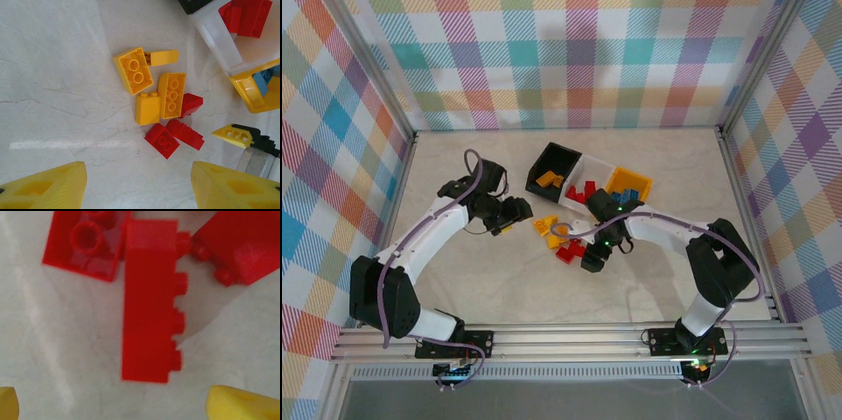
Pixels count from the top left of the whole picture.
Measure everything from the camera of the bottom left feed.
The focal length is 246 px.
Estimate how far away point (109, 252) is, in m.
0.114
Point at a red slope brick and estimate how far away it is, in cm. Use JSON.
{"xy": [254, 227], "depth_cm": 8.9}
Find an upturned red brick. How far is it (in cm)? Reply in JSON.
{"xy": [92, 216], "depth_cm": 10.2}
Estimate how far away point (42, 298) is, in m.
0.132
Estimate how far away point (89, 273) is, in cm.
10.3
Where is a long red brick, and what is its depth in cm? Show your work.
Pixel: (147, 301)
Edge pixels: (152, 382), (157, 220)
Apparent size = √((157 − 152)² + (382 − 220)²) = 162 px
Real size ≈ 6.2 cm
Distance from the camera = focal length × real size ÷ apparent size = 246 × 6.2 ÷ 162 = 9.4 cm
